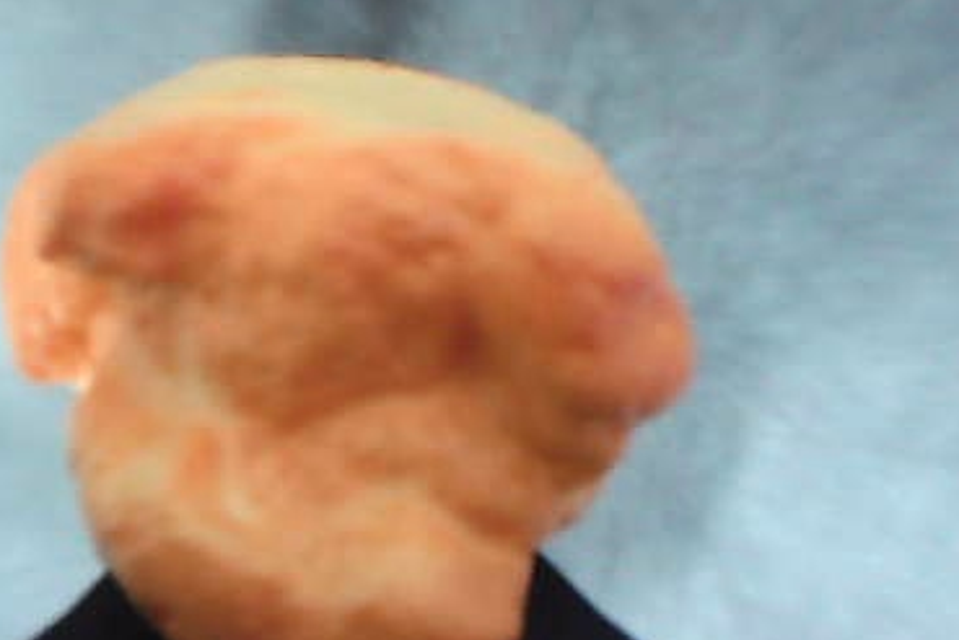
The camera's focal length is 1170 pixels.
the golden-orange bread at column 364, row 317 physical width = 5 cm
